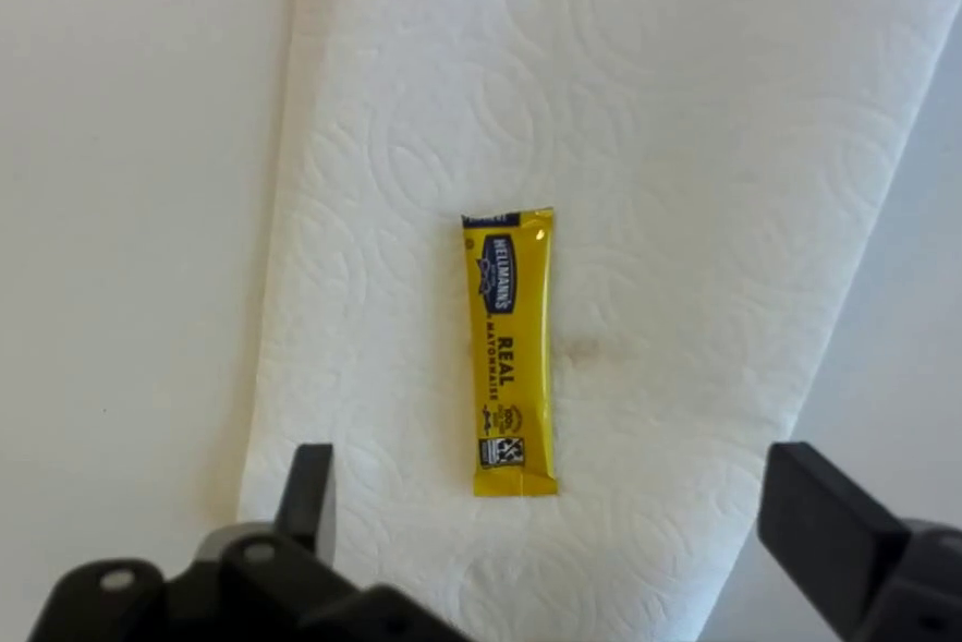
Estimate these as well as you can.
Looking at this picture, how long is the sachet @ column 514, row 354? No need to be exact.
roughly 10 centimeters
how wide is the sachet @ column 514, row 354, more than 4 centimeters?
no
